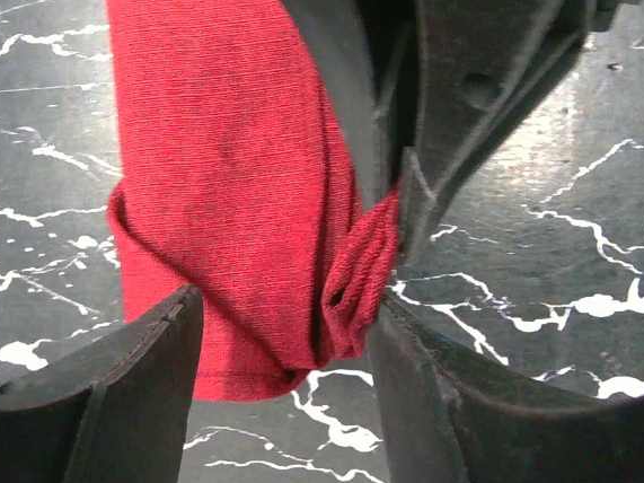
**Question:** what depth is the surface at [552, 174] at
**Answer:** 18.7cm.

**Question:** The surface at [6, 134] is how far from the surface at [319, 430]?
**Answer:** 19.6cm.

**Question:** Estimate how far from the lens the surface at [319, 430] is.
**Answer:** 21.2cm.

**Question:** Depth of the surface at [152, 337] from the viewer?
**Answer:** 9.8cm.

**Question:** What depth does the camera see the surface at [622, 217] at?
**Answer:** 18.6cm.

**Question:** Is it the surface at [637, 104] or the surface at [6, 134] that's closer to the camera?
**Answer:** The surface at [637, 104].

